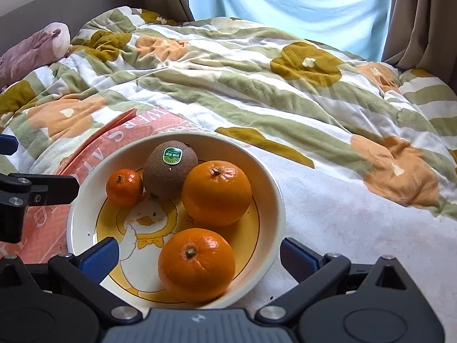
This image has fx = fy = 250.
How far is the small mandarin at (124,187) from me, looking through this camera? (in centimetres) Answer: 24.0 cm
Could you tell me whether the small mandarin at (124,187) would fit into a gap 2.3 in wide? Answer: Yes
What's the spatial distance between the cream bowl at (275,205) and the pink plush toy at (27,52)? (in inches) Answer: 43.1 in
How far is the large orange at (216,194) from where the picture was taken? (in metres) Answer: 0.206 m
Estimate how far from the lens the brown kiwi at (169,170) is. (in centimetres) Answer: 23.9 cm
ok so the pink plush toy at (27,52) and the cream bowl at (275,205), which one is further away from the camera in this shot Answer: The pink plush toy
